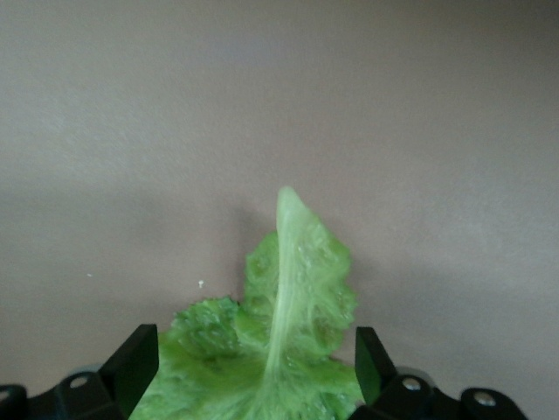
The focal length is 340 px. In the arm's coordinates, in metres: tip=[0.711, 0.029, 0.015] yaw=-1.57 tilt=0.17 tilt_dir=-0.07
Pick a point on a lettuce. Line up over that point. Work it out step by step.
Lettuce: pixel (251, 359)
Where the gripper would land: (260, 330)
Error right in the image ~ -0.005 m
Error up in the image ~ -0.015 m
Image right, in the arm's axes = (cos(yaw), sin(yaw)) = (cos(-1.57), sin(-1.57)) = (0.001, -1.000)
Image up, in the arm's axes = (-sin(yaw), cos(yaw)) = (1.000, 0.001)
Move = error right * image right + error up * image up = -0.005 * (0.001, -1.000) + (-0.015) * (1.000, 0.001) = (-0.015, 0.005) m
New position = tip + move = (0.711, 0.029) + (-0.015, 0.005) = (0.696, 0.034) m
Length of the move = sqrt((-0.015)**2 + 0.005**2) = 0.016 m
Lined up before the move (within 0.02 m)? 0.016 < 0.02, so yes
